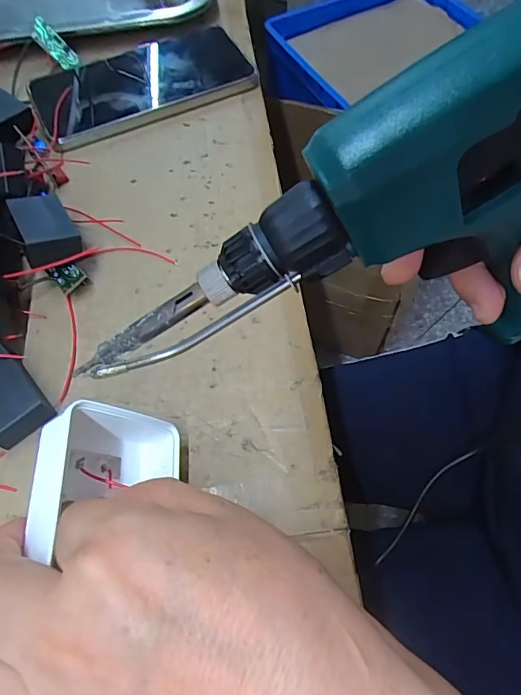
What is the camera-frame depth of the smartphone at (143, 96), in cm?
34.9
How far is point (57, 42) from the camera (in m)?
0.354
